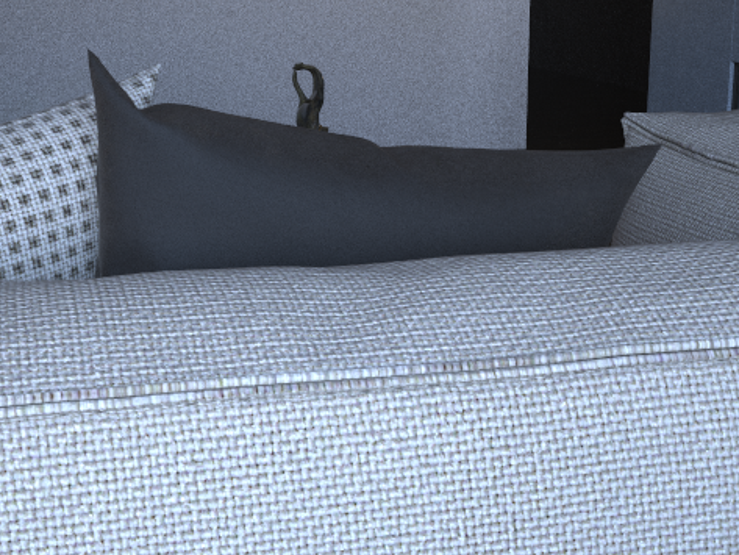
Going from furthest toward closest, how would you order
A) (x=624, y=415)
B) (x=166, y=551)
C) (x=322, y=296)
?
(x=322, y=296) > (x=624, y=415) > (x=166, y=551)

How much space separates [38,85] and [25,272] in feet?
15.9

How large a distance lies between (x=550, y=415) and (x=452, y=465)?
6 centimetres

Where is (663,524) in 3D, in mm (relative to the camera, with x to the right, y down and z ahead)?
(166, 140, 778)

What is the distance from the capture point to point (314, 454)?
2.43 feet

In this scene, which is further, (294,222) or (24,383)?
(294,222)

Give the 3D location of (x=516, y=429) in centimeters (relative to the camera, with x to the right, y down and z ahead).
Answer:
(8, 8, 76)

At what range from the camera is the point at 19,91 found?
18.6 feet

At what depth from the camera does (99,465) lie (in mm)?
716

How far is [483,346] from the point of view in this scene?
0.79 metres

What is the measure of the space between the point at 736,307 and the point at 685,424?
0.29 ft

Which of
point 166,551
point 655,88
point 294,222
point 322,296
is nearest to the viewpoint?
point 166,551

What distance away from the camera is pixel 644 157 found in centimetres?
114

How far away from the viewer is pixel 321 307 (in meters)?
0.82

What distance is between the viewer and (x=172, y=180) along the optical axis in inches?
38.9

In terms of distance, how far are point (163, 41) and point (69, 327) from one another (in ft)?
16.9

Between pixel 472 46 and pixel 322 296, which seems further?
pixel 472 46

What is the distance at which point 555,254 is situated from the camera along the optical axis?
915mm

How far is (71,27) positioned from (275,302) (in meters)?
5.10

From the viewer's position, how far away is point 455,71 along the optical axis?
608 cm

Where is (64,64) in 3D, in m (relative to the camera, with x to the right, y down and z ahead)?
(-1.24, -0.86, 5.70)

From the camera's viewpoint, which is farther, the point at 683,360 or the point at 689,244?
the point at 689,244

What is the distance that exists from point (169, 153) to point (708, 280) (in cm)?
38
